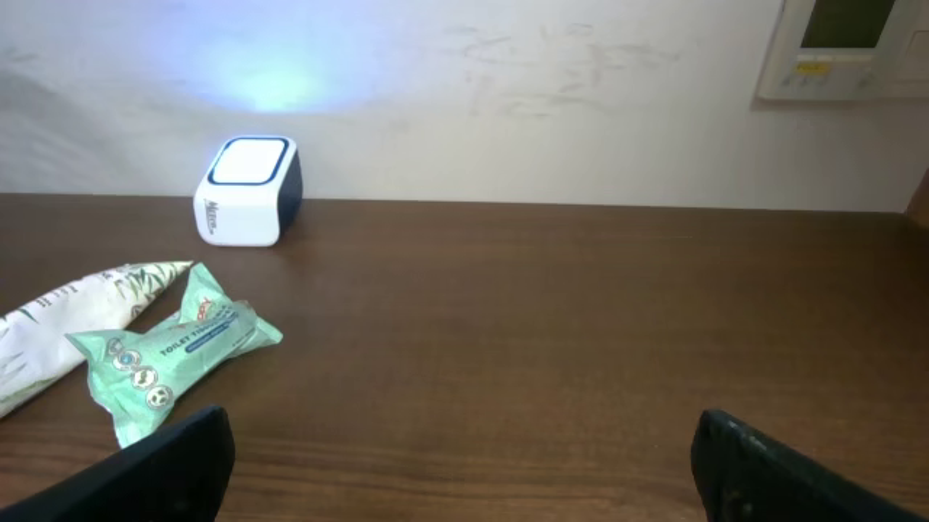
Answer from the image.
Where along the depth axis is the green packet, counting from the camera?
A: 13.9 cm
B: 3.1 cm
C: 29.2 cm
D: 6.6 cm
C: 29.2 cm
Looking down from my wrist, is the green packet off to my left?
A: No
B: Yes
B: Yes
